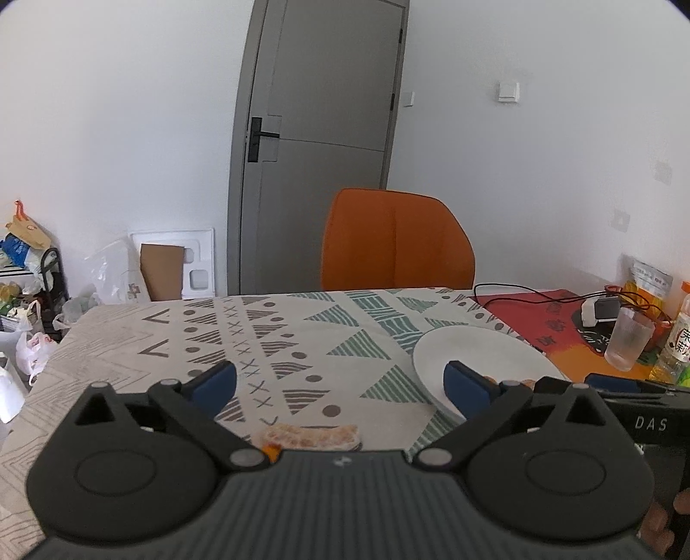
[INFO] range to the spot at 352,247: 77.6 centimetres
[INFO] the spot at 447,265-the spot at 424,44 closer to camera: the spot at 447,265
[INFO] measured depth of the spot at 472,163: 116.9 centimetres
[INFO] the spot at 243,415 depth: 27.5 centimetres
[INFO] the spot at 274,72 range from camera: 132.2 centimetres
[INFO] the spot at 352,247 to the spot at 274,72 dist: 118.1 centimetres
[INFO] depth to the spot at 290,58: 131.5 centimetres
